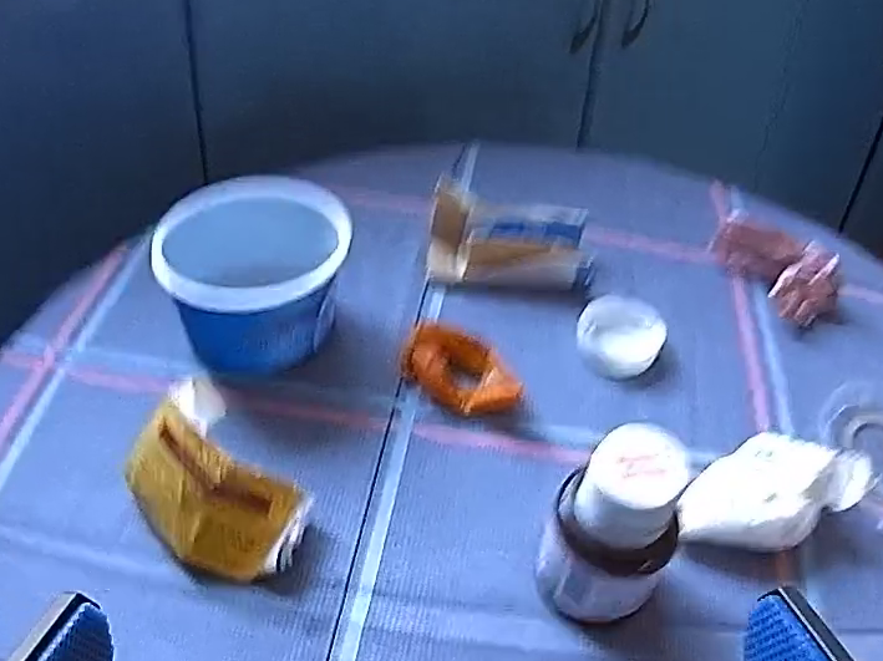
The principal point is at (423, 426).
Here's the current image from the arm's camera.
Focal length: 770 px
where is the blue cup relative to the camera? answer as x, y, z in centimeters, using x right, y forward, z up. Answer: -8.2, 35.2, 6.6
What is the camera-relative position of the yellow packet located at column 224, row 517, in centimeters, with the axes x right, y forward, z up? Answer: -7.0, 26.0, -4.3
